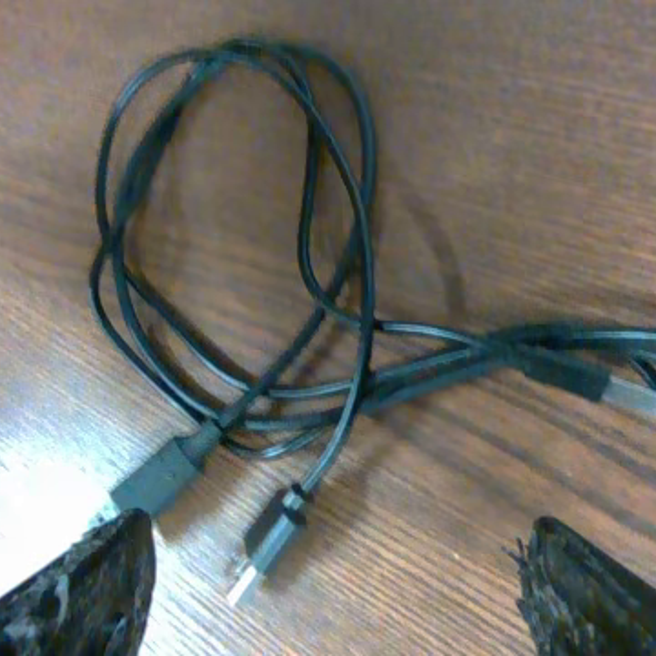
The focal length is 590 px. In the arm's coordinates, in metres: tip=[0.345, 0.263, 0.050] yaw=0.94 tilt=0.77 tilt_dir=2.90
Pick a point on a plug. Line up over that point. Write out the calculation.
Plug: pixel (279, 525)
Spot straight below the gripper: (426, 526)
Gap right in the image ≈ -0.034 m
Gap up in the image ≈ 0.000 m
Image right, in the arm's axes = (cos(yaw), sin(yaw)) = (cos(0.94), sin(0.94)) = (0.590, 0.808)
Image up, in the arm's axes = (-sin(yaw), cos(yaw)) = (-0.808, 0.590)
Move = gap right * image right + gap up * image up = -0.034 * (0.590, 0.808) + 0.000 * (-0.808, 0.590) = (-0.020, -0.027) m
Target = tip + move = (0.345, 0.263) + (-0.020, -0.027) = (0.325, 0.236) m
Length of the move = sqrt((-0.020)^2 + (-0.027)^2) = 0.034 m
Lined up before the move (within 0.02 m)? 0.034 >= 0.02, so no
